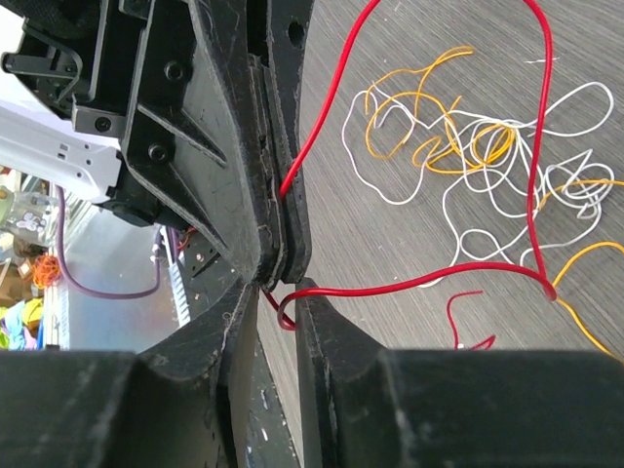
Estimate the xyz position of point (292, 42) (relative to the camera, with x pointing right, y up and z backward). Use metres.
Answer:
(-0.006, 0.063, -0.138)

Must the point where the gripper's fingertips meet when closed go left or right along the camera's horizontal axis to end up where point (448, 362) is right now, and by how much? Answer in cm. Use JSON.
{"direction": "right", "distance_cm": 2.5}

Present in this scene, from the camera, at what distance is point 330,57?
0.525 metres

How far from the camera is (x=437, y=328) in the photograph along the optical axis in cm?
34.9

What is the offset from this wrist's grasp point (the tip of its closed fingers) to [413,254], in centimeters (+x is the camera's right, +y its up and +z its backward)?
(10.3, -0.1, -23.2)

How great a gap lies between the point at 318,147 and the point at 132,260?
41.4 centimetres

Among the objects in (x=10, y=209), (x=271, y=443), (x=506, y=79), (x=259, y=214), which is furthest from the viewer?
(x=10, y=209)

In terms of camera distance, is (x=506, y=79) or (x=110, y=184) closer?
(x=506, y=79)

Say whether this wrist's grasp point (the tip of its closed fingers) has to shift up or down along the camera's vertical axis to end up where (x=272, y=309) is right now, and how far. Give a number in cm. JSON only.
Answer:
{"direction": "down", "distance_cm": 6.7}

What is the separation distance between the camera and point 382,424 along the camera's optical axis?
3.9 cm

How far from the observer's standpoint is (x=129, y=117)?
14.7 centimetres

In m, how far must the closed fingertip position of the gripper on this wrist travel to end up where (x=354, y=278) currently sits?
0.271

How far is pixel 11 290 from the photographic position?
292.7cm

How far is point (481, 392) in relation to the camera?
34mm

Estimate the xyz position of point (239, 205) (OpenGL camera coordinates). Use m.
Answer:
(-0.021, 0.008, -0.122)

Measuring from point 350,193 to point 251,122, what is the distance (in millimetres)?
332

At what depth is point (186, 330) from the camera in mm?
91

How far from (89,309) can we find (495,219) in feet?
2.397

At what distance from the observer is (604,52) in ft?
1.075

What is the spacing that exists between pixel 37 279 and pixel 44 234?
0.473 feet

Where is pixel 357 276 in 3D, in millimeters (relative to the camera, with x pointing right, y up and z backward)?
(43, -41, -412)

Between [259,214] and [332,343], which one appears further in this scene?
[259,214]

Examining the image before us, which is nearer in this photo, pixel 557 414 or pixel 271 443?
pixel 557 414

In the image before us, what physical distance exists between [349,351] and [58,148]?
466 millimetres

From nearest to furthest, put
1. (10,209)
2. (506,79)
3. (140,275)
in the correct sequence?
(506,79), (140,275), (10,209)

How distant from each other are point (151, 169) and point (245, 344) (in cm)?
8.0

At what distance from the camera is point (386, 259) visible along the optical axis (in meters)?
0.396
